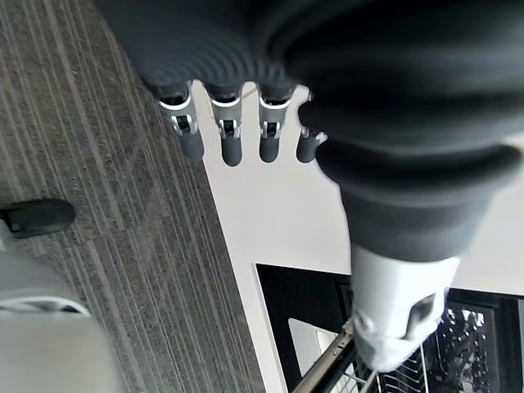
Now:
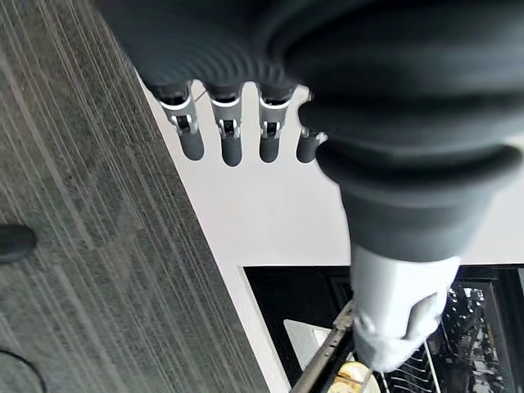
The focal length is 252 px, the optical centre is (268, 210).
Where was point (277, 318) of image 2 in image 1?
[281, 316]
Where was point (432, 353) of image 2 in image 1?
[426, 367]
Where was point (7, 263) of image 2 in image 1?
[47, 233]
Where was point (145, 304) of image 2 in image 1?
[162, 286]
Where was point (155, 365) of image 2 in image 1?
[165, 344]
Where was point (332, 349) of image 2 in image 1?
[340, 349]
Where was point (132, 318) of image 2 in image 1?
[149, 297]
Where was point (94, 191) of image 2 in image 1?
[129, 176]
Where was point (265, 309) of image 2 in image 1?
[271, 305]
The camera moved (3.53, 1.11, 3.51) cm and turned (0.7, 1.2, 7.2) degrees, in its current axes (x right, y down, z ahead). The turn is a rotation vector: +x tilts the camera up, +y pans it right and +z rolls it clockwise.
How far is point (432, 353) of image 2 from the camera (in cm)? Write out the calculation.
Same point in image 1: (426, 367)
Lens distortion: small
With the camera's turn undone = (426, 367) rotated by (-0.7, -1.2, -7.2) degrees = (438, 348)
Disparity in x = 438 - 432 = 6 px, too small to triangulate
Estimated depth ~ 39.3 cm
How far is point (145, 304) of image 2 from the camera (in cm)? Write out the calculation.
Same point in image 1: (162, 286)
Lens distortion: small
With the camera's turn undone = (162, 286) rotated by (-0.7, -1.2, -7.2) degrees = (166, 303)
Disparity in x = 166 - 145 = 21 px
Pixels from centre = 166 - 268 = -102 px
Depth = (focal length * move right - pixels from centre * move ahead) / disparity = (252 * 3.53 - (-102) * 3.51) / 21 = (889.56 - (-358.02)) / 21 = 1247.58 / 21 = 59.4 cm
